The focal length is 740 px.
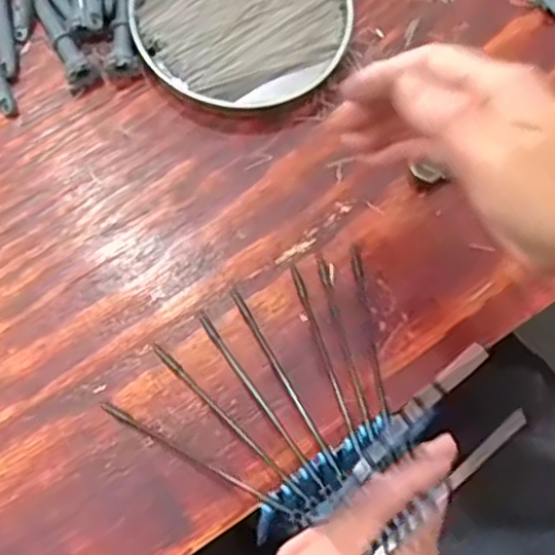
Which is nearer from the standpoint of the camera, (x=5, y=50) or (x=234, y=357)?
(x=234, y=357)

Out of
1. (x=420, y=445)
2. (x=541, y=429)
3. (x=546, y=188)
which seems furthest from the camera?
(x=541, y=429)

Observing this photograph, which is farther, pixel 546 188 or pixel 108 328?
pixel 108 328

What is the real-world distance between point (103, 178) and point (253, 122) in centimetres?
9.6

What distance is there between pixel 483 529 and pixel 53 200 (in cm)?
35.2

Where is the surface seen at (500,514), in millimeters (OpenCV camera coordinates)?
(149, 159, 507)

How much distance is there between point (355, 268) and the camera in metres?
0.424

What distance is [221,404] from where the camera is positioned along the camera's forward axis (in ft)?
1.288

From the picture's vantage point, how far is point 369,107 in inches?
12.81

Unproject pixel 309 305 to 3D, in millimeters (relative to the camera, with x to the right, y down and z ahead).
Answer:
(18, 16, 414)

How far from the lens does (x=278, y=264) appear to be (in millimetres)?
422

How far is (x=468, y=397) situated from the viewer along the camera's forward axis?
1.738 ft

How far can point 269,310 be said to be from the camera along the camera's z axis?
414 mm

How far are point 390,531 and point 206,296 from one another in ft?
0.571

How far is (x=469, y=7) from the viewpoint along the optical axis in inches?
19.09

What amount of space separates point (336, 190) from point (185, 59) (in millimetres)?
121

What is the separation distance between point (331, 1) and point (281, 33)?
0.040 meters

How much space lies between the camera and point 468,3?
0.486m

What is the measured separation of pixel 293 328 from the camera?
1.355 ft

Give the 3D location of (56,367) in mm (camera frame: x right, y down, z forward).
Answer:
(-120, 49, 396)

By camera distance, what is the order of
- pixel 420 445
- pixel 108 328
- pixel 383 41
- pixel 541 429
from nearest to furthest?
pixel 420 445
pixel 108 328
pixel 383 41
pixel 541 429

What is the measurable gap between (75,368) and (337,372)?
141 mm

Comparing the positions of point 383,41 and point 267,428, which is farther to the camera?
point 383,41
